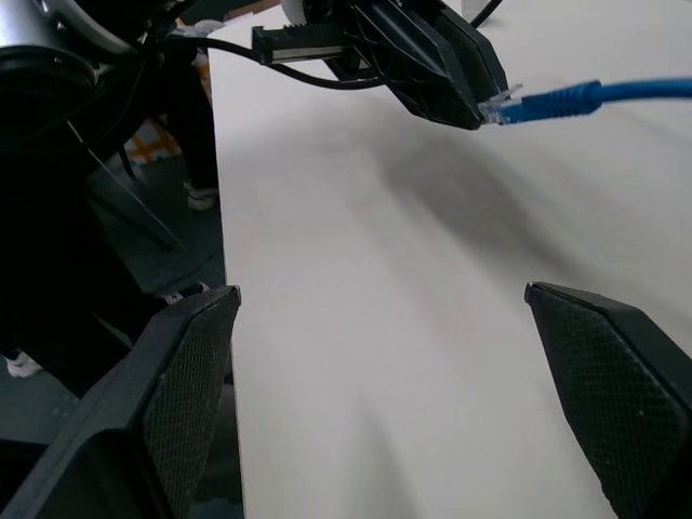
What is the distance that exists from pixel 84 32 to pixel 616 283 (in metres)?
0.29

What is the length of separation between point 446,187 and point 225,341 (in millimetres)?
195

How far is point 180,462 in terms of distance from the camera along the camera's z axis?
6.6 cm

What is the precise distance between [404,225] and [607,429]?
178 mm

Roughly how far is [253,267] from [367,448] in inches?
5.14

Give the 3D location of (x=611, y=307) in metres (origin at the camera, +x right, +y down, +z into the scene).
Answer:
(0.048, 0.008, 0.075)

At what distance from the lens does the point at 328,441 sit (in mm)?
171

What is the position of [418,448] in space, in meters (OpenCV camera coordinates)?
(0.029, 0.069, 0.159)

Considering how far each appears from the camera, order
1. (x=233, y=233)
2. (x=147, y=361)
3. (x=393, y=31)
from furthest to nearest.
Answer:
1. (x=233, y=233)
2. (x=393, y=31)
3. (x=147, y=361)

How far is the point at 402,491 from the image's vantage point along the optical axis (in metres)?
0.15

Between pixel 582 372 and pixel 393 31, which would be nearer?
pixel 582 372

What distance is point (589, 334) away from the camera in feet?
0.25

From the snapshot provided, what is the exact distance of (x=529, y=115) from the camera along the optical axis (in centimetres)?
12.7

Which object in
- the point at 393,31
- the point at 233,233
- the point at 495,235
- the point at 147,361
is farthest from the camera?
the point at 233,233

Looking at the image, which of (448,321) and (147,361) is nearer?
(147,361)

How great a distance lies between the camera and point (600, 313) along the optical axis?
7.4cm

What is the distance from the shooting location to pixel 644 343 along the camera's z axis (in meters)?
0.07

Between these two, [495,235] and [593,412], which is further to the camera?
[495,235]

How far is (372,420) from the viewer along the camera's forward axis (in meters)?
0.17

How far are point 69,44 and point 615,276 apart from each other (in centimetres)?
30.2

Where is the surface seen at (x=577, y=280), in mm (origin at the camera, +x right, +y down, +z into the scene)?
(106, 8, 189)

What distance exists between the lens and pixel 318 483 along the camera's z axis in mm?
161

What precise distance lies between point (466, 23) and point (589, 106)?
0.07 m
